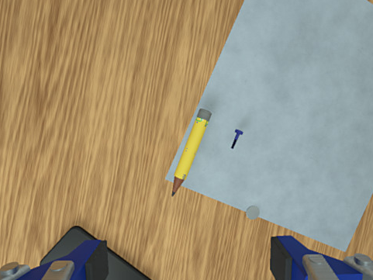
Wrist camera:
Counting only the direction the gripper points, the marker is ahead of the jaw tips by 22.6 cm.
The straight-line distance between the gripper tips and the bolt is 25.6 cm.
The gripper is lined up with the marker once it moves 0.3 cm to the right and 1.3 cm up.
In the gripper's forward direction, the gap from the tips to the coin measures 25.0 cm.
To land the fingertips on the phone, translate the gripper 10.0 cm to the left, 15.7 cm down and 21.8 cm forward.
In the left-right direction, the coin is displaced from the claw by 10.0 cm to the right.
